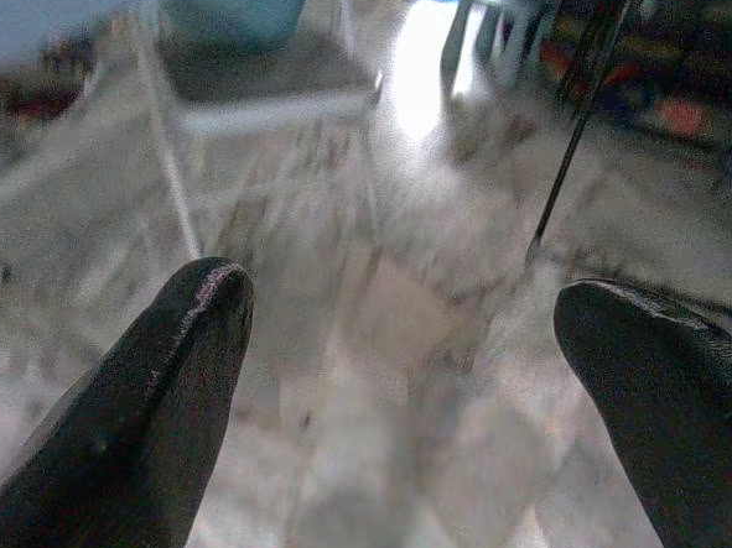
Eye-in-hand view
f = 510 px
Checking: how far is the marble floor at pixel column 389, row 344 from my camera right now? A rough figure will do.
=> 41 inches
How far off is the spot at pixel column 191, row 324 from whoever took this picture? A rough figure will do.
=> 3 inches
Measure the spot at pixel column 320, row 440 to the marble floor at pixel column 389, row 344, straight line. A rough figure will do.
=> 10 inches
